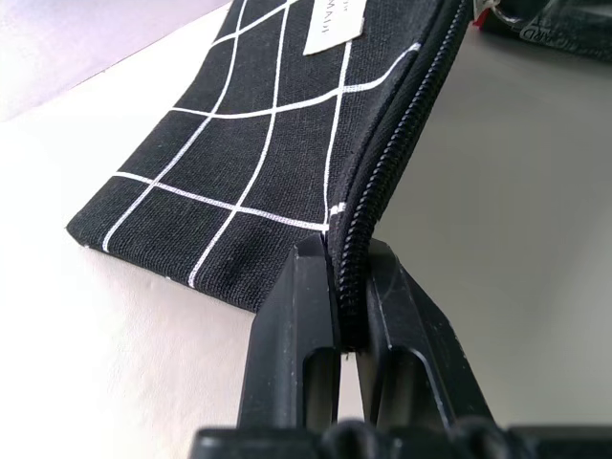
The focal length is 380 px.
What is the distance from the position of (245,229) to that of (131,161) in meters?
0.074

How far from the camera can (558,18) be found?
0.182 m

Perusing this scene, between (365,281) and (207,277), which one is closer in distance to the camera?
(365,281)

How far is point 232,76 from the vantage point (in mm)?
171

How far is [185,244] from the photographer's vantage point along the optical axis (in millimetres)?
126

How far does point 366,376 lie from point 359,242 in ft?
0.081

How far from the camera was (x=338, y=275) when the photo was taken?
7.2 cm

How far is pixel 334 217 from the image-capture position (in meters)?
0.077

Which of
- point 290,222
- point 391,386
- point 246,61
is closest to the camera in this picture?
point 391,386

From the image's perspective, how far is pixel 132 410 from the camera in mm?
127

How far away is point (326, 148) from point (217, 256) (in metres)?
0.049

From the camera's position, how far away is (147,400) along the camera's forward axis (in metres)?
0.128

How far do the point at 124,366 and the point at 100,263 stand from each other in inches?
1.60

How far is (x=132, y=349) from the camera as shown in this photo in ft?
0.437

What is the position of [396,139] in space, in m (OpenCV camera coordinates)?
(0.018, -0.018, 0.073)

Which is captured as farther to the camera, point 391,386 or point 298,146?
point 298,146

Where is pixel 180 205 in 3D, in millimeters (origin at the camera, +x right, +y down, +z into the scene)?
(-45, -9, 135)

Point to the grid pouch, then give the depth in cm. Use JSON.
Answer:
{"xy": [258, 144], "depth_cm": 13.8}
